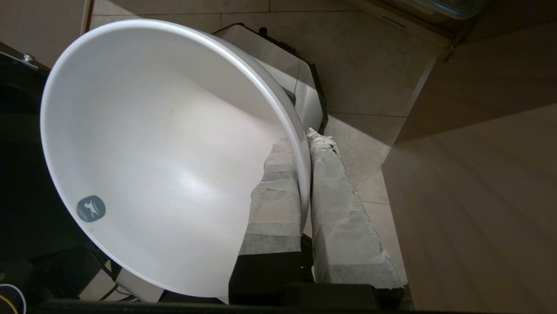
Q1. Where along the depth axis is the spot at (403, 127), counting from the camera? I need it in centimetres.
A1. About 90.0 cm.

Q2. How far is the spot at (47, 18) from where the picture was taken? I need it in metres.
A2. About 1.026 m.

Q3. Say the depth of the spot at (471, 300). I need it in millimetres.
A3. About 287 mm.

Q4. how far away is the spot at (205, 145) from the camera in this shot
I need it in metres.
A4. About 0.163 m.

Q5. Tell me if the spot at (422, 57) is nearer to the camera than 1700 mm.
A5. Yes.

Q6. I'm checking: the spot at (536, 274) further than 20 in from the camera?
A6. No.

